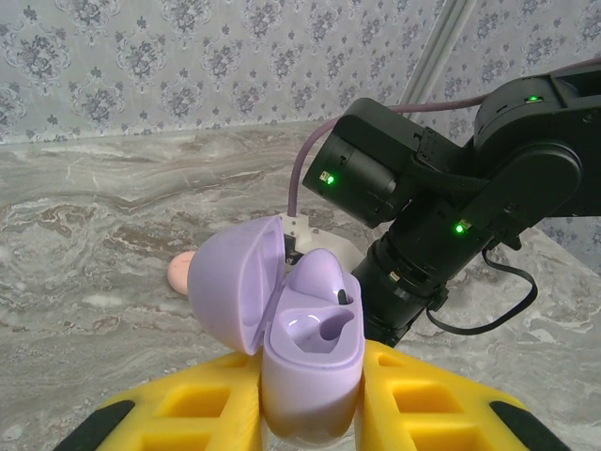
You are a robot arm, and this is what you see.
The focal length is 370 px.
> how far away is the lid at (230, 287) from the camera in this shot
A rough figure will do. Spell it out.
Seven centimetres.
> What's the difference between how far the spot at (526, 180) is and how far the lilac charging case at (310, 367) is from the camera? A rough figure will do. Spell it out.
Eleven centimetres.
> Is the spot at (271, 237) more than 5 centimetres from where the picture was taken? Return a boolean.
True
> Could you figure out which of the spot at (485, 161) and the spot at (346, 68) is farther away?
The spot at (346, 68).
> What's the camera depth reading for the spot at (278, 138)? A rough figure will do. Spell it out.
Sixty-three centimetres.
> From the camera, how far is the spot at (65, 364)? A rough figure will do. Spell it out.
Twenty-nine centimetres.
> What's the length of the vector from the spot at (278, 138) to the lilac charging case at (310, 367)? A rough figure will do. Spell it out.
Sixty centimetres.
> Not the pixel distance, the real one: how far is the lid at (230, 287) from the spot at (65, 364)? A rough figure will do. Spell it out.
Thirty centimetres.
